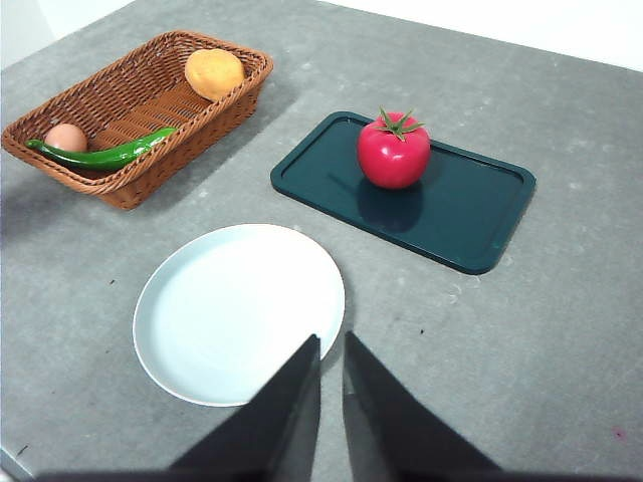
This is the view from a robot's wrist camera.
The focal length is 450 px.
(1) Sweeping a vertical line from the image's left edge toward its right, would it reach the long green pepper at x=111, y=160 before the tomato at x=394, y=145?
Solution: Yes
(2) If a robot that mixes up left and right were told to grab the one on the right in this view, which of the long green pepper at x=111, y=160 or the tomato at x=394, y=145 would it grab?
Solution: The long green pepper
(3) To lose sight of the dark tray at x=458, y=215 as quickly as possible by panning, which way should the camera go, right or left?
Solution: Left
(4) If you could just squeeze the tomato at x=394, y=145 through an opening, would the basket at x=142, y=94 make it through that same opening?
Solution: No
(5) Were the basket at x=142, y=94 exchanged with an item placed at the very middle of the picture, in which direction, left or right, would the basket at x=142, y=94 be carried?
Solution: Right
